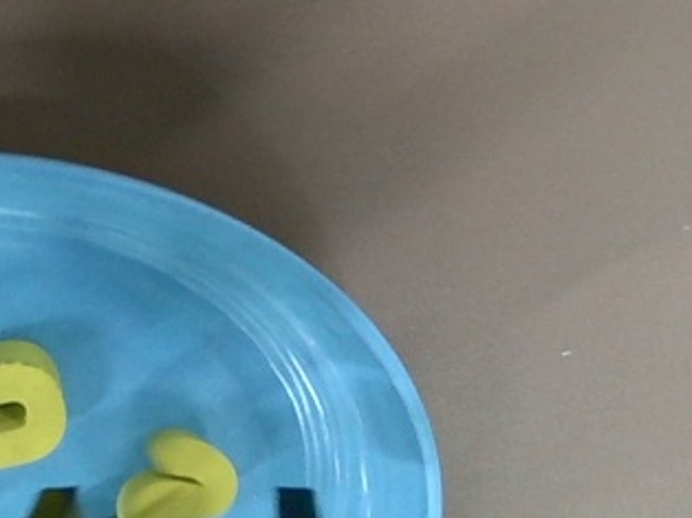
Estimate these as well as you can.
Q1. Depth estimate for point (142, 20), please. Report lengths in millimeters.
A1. It's about 138 mm away.

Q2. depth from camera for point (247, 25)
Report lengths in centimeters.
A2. The camera is 14.5 cm from point (247, 25).

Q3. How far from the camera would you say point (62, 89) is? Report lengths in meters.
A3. 0.138 m from the camera.

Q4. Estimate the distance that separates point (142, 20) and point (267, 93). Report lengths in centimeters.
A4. Estimated: 2.7 cm.

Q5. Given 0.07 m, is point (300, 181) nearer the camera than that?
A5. nope

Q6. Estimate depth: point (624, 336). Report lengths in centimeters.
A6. Depth: 21.8 cm.

